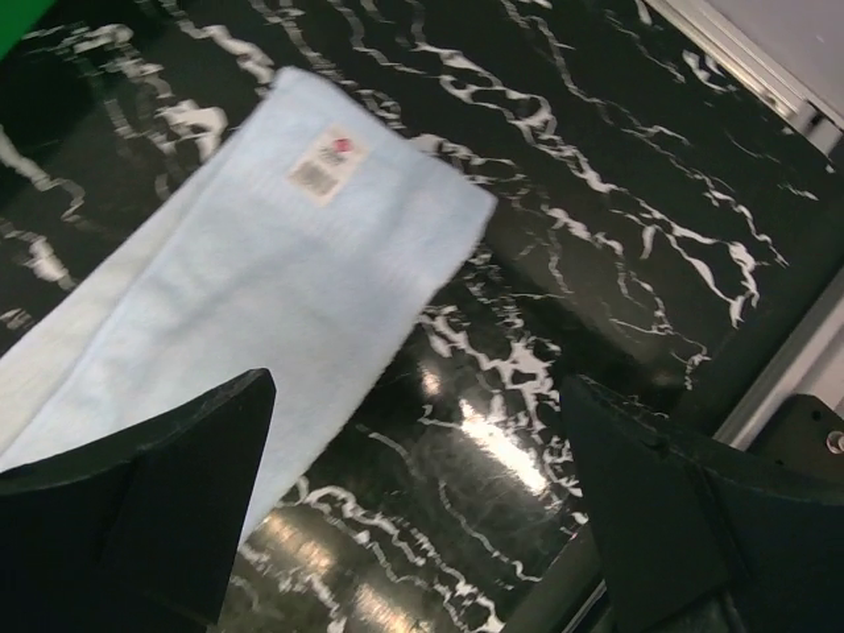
Horizontal side of the fingertips where the towel located at x=294, y=260 appears: left
Vertical direction of the label from the towel located at x=294, y=260 in the frame: up
Horizontally, the gripper falls on this side of the label in the photo: right
